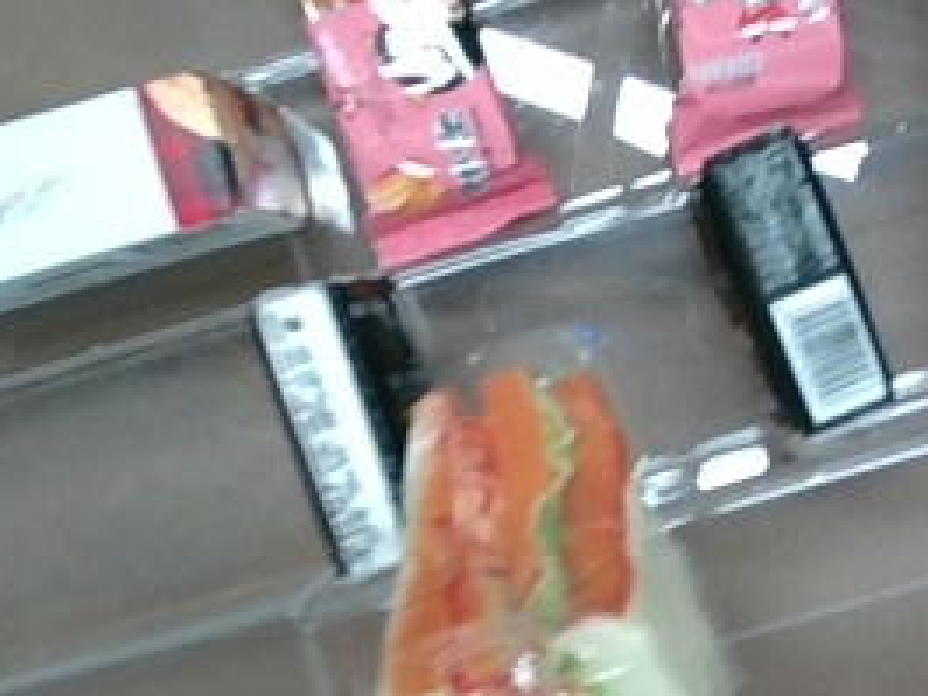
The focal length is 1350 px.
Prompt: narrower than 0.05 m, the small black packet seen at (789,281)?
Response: yes

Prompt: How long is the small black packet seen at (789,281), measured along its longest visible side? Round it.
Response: around 0.07 m

